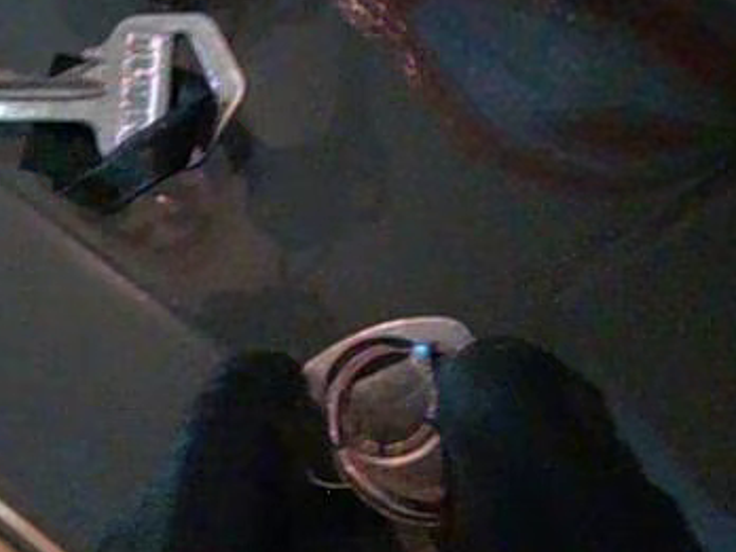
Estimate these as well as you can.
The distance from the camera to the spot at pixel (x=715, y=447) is 11.0 centimeters.
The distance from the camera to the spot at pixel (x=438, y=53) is 12.2 centimeters.
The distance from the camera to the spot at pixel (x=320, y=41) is 12.2 centimeters.
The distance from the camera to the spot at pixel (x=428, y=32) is 12.2 centimeters.
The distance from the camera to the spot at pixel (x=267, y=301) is 11.3 centimeters.
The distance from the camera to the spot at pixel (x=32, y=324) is 11.4 centimeters.
